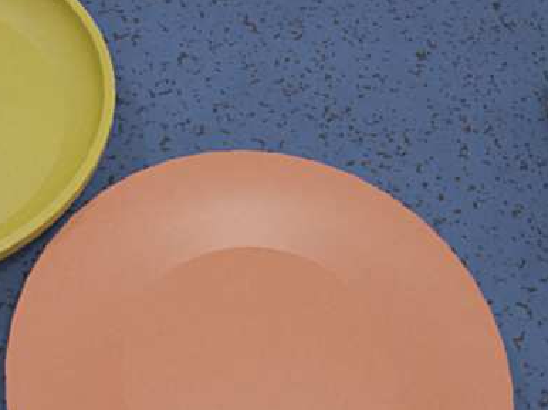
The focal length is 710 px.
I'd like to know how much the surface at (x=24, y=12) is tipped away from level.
32 degrees.
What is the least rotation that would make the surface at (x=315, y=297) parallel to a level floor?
0 degrees.
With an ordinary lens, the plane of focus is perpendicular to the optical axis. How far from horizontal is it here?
35 degrees.
